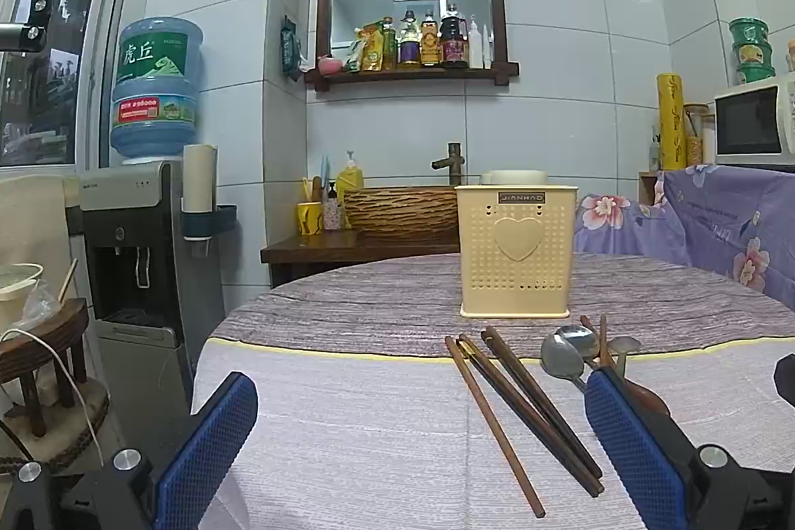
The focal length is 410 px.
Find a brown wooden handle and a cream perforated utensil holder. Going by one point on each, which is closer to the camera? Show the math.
Brown wooden handle: at (495, 343), depth ≈ 39.4 cm
Cream perforated utensil holder: at (518, 231), depth ≈ 45.6 cm
Compare the depths: 39.4 < 45.6
Answer: brown wooden handle
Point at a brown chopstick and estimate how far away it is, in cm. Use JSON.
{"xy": [454, 351], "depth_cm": 38.0}
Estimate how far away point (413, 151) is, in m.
1.463
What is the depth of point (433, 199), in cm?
107.1
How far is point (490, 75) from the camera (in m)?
1.356
